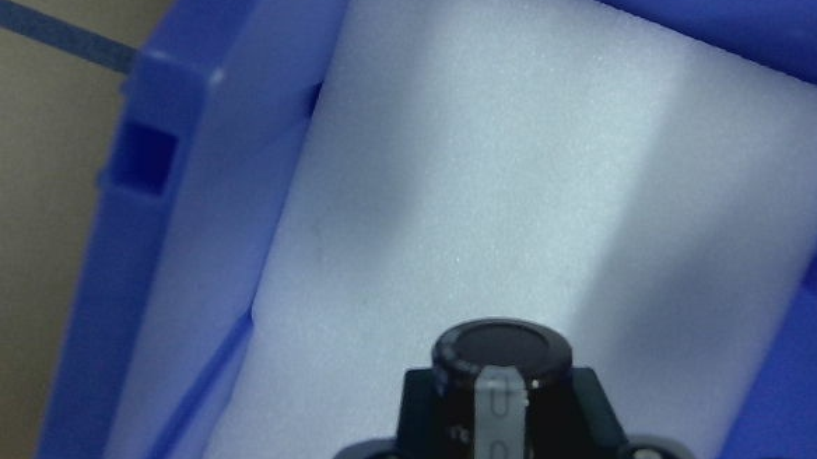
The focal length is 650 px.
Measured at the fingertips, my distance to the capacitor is 3.1 centimetres.
